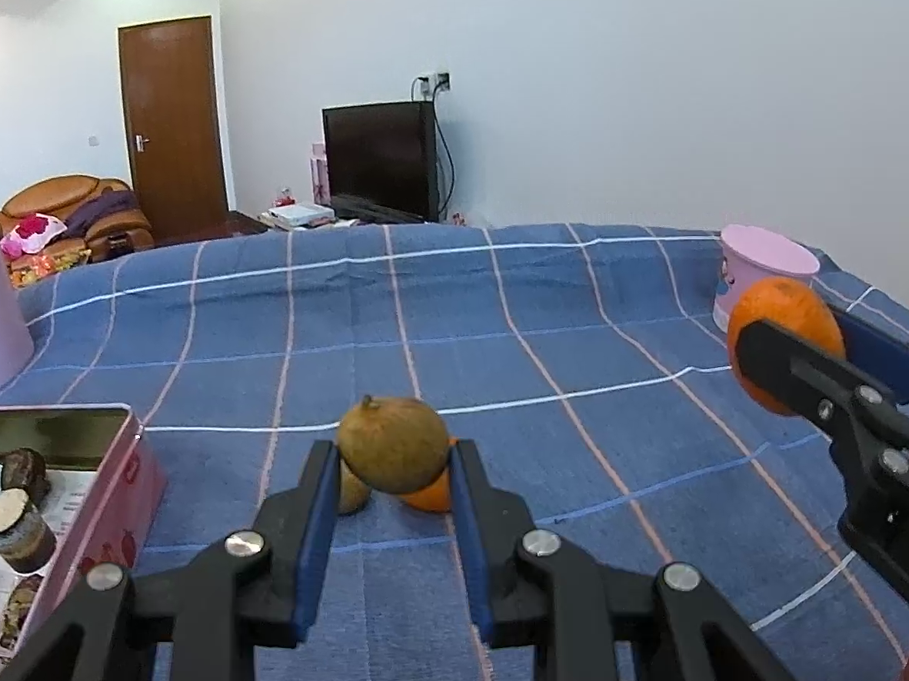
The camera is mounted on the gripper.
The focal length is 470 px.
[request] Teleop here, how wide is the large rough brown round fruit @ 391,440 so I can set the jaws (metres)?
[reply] around 0.028 metres
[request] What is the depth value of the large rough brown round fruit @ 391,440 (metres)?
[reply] around 0.112 metres
